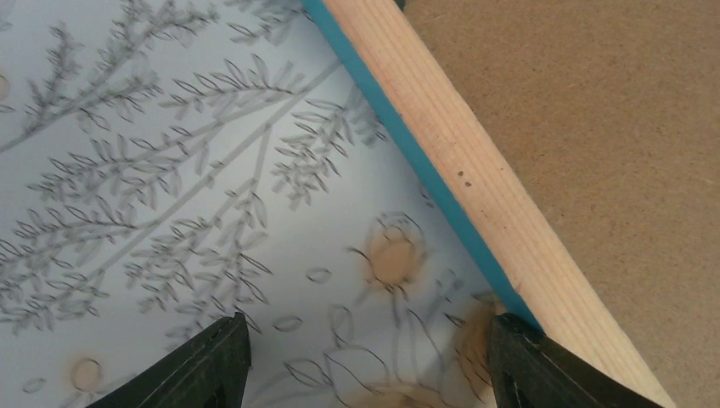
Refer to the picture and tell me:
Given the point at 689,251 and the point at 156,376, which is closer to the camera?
the point at 156,376

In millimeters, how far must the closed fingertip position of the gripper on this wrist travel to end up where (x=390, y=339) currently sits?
8

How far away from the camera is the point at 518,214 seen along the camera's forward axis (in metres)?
0.09

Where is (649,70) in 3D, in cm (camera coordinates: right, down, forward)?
(8.2, -3.8, 10.4)

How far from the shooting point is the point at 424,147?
0.09m

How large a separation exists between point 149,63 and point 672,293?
0.16 m

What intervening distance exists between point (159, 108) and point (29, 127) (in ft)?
0.13

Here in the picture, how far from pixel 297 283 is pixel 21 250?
0.260 ft

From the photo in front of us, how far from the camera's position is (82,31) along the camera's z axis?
0.11m

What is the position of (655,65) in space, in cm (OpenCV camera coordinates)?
(8.4, -3.9, 10.4)

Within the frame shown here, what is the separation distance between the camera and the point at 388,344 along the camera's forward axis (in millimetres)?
99

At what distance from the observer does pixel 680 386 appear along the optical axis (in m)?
0.10

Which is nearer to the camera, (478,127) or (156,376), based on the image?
(156,376)

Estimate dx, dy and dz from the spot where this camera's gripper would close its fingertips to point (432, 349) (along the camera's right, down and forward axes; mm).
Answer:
(17, 5, 3)

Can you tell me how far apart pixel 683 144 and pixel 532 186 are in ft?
0.14

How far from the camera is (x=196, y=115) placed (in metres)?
0.11

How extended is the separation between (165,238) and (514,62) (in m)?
0.11

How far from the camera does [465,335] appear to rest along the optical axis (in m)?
0.10

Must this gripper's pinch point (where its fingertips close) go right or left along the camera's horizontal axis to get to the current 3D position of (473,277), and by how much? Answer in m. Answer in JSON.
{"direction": "right", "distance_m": 0.029}

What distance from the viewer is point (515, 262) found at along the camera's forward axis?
0.280 ft

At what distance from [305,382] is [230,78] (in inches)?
3.46

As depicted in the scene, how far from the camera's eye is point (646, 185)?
3.99 inches

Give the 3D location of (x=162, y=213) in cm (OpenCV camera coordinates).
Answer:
(-5.6, 0.3, 10.3)

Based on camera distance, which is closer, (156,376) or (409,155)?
(156,376)
